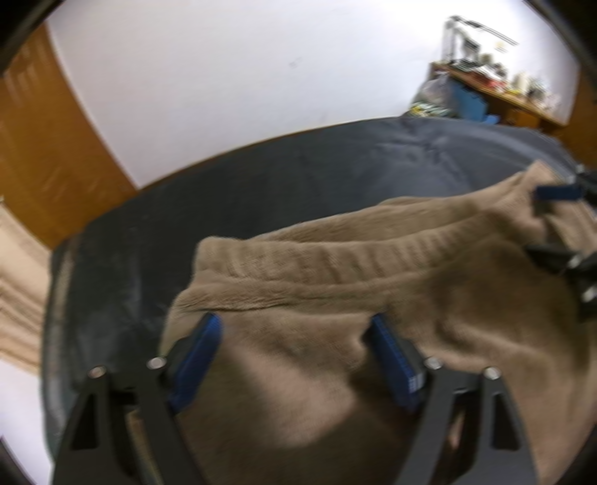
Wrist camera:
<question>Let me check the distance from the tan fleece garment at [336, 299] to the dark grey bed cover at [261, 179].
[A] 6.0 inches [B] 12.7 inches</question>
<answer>A</answer>
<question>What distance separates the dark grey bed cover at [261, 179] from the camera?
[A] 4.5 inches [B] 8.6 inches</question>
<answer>B</answer>
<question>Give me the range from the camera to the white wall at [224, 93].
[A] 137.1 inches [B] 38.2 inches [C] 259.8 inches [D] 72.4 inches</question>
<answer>B</answer>
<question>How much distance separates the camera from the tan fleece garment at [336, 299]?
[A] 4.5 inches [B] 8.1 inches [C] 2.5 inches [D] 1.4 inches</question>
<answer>A</answer>
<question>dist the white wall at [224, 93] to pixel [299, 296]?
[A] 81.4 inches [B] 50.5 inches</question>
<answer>B</answer>
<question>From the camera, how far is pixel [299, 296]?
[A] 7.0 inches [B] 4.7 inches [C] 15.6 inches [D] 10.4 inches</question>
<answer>B</answer>
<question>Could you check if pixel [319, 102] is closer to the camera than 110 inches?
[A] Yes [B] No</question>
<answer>A</answer>
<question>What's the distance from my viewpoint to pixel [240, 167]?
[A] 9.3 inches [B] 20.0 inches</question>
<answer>A</answer>
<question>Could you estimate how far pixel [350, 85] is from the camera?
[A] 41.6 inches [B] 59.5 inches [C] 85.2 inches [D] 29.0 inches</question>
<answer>A</answer>
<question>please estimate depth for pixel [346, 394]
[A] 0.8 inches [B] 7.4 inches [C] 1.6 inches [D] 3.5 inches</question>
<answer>D</answer>
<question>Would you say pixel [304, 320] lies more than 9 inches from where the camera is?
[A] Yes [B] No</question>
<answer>B</answer>
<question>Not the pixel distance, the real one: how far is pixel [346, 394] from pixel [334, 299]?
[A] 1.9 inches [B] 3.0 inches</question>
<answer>A</answer>
